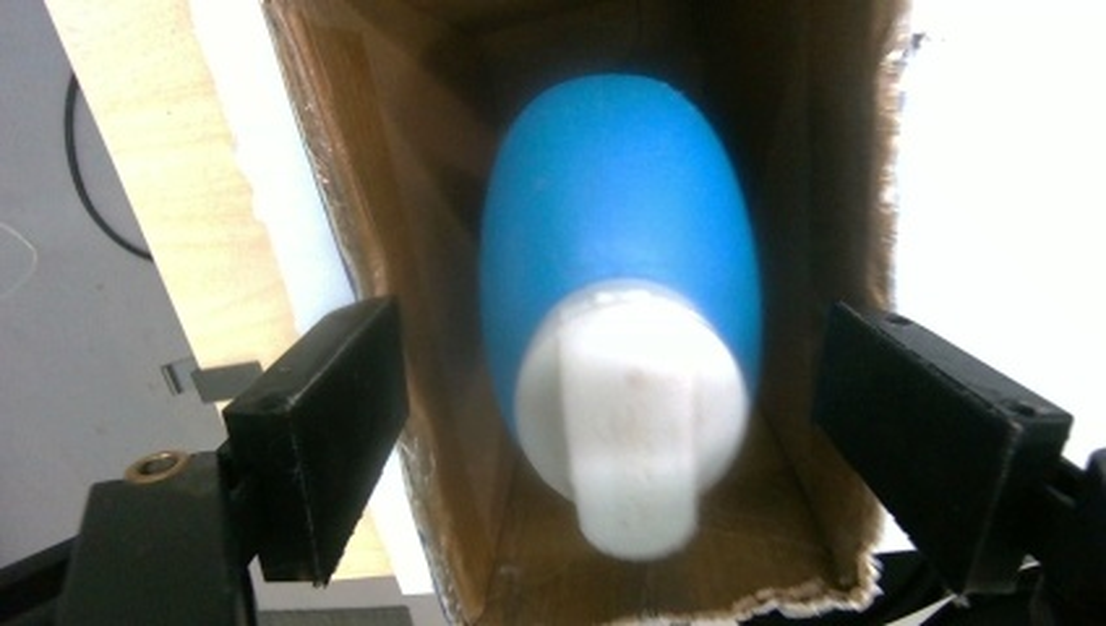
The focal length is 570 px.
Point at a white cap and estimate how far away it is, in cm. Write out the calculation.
Position in the image: (619, 327)
Endpoints: (558, 308), (698, 500)
Size in pixels = √((698 - 558)² + (500 - 308)²) = 238 px
True size ≈ 3.1 cm
Depth = focal length · true size / size in pixels = 570 · 3.1 / 238 = 7.4 cm
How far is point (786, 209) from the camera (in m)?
0.13
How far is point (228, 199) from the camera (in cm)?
29.7
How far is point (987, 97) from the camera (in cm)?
23.3
